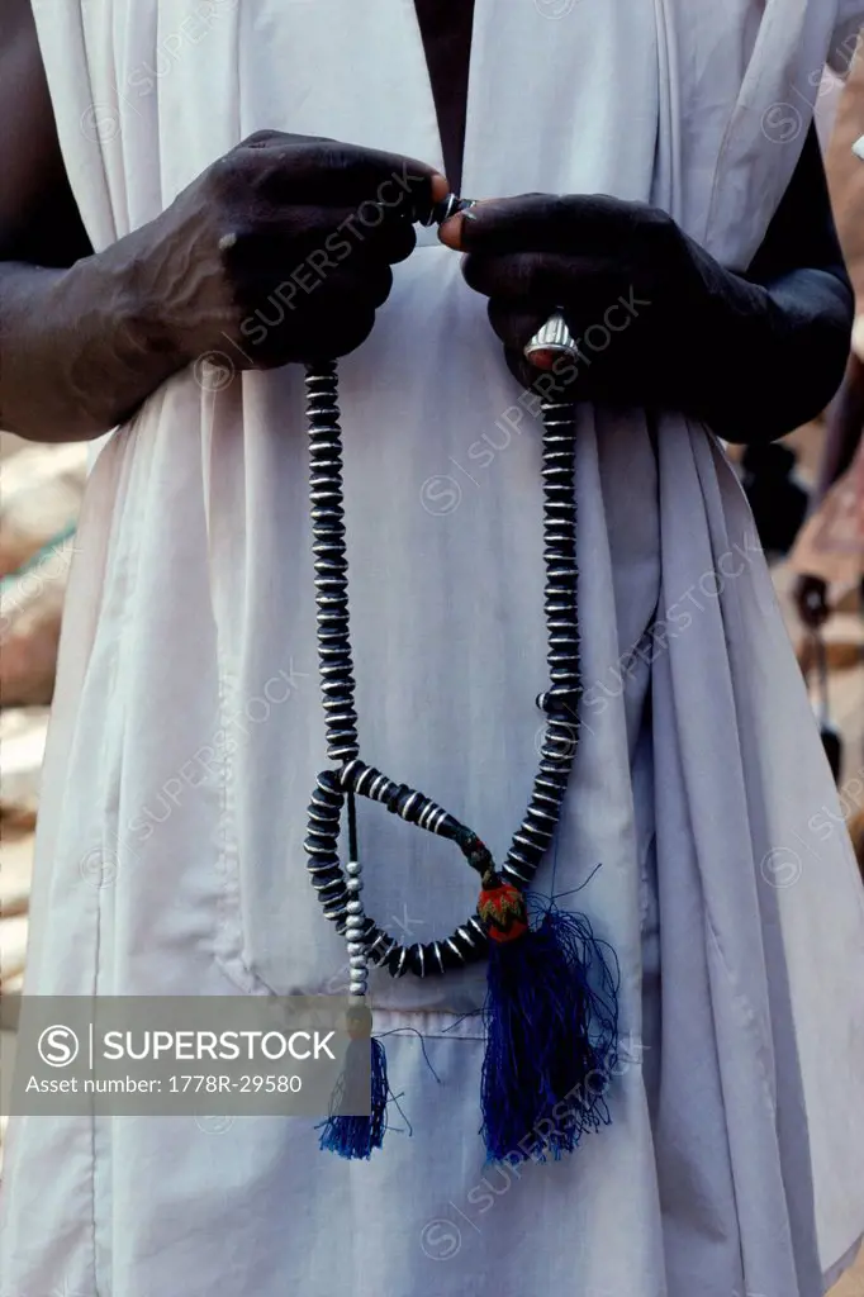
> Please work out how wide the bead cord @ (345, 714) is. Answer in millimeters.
147
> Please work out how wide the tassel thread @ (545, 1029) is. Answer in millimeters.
73
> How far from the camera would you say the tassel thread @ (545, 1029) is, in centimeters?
123.7
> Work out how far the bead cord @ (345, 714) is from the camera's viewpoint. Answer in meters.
1.272
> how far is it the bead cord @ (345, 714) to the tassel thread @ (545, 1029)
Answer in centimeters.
21.1
